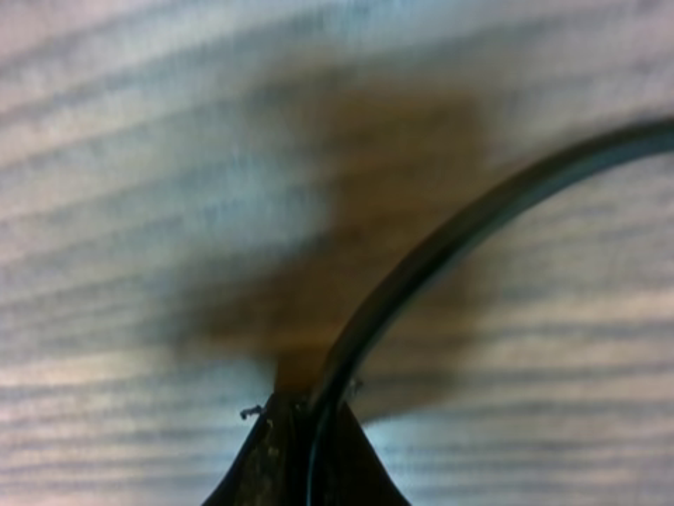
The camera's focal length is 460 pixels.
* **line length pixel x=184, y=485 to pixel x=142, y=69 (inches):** 3.6
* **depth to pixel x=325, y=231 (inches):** 3.4
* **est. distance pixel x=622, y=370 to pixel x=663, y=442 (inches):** 0.8
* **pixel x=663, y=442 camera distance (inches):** 3.9
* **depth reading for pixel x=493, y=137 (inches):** 3.2
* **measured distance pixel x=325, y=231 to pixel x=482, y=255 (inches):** 1.2
